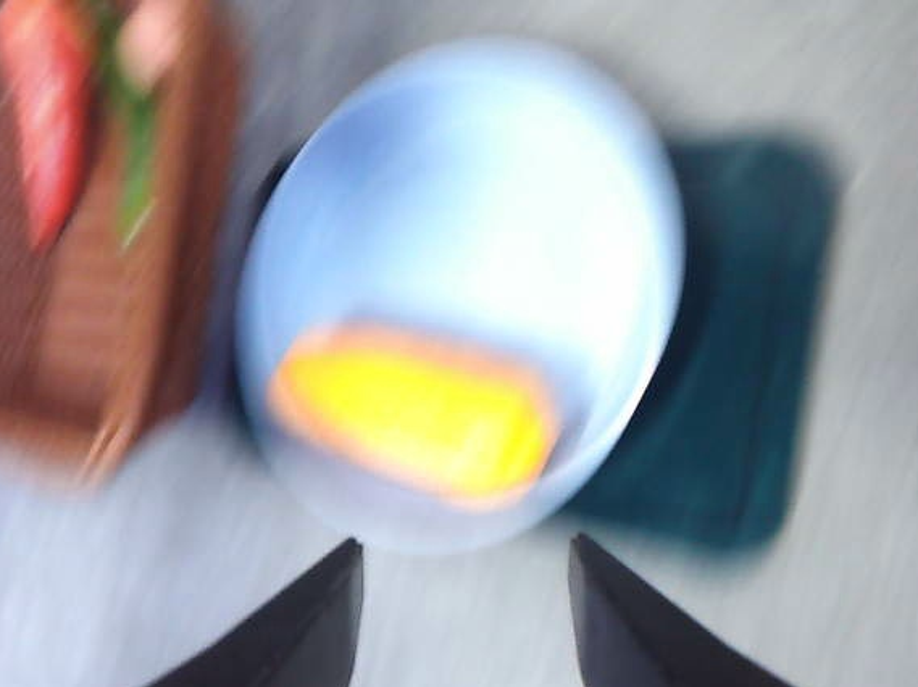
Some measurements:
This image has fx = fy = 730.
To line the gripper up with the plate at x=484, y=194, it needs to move 8 millimetres right.
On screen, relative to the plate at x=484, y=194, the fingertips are lower.
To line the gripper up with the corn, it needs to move 19 millimetres left.
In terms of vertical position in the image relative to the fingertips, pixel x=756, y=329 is further up.
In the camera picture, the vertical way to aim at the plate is up.
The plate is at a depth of 315 millimetres.
